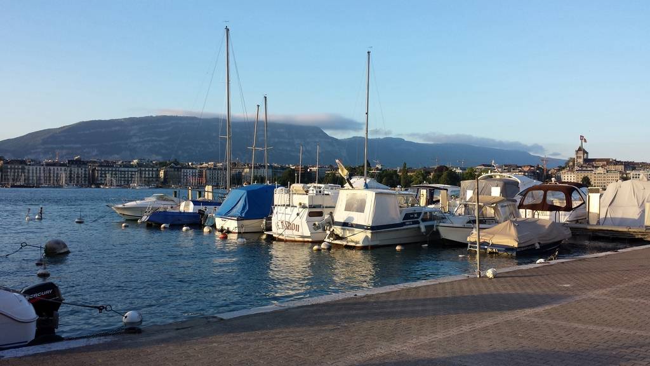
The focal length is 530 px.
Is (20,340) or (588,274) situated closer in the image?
(20,340)

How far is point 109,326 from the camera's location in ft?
45.7

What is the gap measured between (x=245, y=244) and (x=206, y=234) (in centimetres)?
912

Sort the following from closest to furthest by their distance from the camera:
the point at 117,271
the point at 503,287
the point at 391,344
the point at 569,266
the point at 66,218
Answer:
the point at 391,344 → the point at 503,287 → the point at 569,266 → the point at 117,271 → the point at 66,218

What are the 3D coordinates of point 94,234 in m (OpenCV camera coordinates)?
(-18.86, 4.18, 43.25)

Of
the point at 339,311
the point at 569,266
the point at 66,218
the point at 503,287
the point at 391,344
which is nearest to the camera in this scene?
the point at 391,344

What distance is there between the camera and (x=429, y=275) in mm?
22828

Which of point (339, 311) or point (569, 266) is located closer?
point (339, 311)

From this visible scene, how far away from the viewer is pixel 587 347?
852 cm

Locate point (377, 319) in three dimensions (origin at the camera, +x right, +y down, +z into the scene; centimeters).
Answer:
(105, 273, 1062)

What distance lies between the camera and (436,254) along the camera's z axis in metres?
30.1

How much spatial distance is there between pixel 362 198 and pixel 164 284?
14.3 meters

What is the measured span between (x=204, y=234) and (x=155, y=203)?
629 inches

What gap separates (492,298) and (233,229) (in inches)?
1182

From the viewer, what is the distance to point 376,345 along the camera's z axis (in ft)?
28.7

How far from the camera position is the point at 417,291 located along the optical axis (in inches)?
533

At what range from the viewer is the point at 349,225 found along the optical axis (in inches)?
1239

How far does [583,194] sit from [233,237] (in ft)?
108

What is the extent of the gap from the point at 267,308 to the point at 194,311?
15.7ft

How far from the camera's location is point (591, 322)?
1021 cm

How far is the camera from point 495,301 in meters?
12.3

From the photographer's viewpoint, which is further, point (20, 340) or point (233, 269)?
point (233, 269)

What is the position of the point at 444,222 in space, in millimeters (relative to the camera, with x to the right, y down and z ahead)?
(7576, 2485, 33688)
